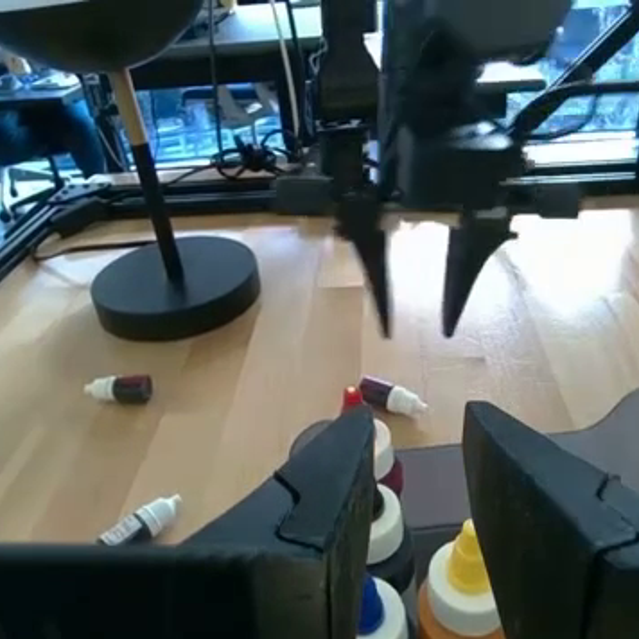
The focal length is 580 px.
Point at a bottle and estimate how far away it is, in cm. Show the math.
Pixel: (386, 395)
Endpoints: (360, 387), (426, 409)
Size in pixels = √((426 − 360)² + (409 − 387)²) = 70 px
Physical size ≈ 5.1 cm
Distance = focal length × physical size ÷ size in pixels = 580 × 5.1 ÷ 70 = 42.3 cm
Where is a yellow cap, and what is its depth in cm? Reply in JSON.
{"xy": [465, 562], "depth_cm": 19.9}
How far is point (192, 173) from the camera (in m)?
0.822
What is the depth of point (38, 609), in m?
0.036
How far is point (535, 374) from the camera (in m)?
0.440
